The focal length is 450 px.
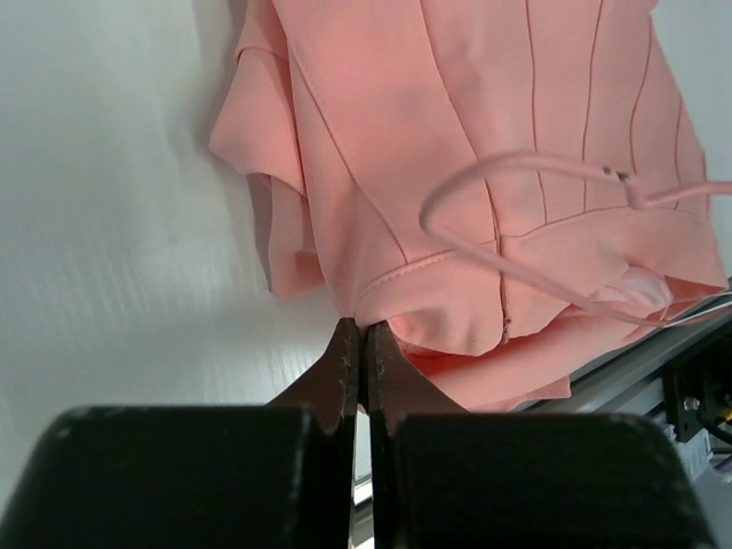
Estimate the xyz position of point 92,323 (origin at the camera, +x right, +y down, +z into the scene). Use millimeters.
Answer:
(-97, 16, 154)

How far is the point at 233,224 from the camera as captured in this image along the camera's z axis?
0.181 meters

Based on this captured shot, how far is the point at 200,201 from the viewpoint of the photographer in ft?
0.572

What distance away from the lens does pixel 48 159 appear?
148 mm

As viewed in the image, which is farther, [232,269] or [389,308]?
[232,269]

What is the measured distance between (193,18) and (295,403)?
0.164 metres

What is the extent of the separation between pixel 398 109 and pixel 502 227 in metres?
0.056

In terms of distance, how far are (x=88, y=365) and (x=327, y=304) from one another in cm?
9.5

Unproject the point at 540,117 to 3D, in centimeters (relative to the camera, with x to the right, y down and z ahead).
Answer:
(7.1, -6.7, 18.5)

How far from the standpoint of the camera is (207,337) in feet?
0.575

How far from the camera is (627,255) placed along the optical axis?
0.678 feet

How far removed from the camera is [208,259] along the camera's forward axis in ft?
0.576

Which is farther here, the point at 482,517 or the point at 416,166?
the point at 416,166

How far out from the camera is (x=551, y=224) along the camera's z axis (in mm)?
177

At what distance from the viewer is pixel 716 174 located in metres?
0.431

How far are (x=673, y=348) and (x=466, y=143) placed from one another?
340 mm

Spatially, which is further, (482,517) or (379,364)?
(379,364)
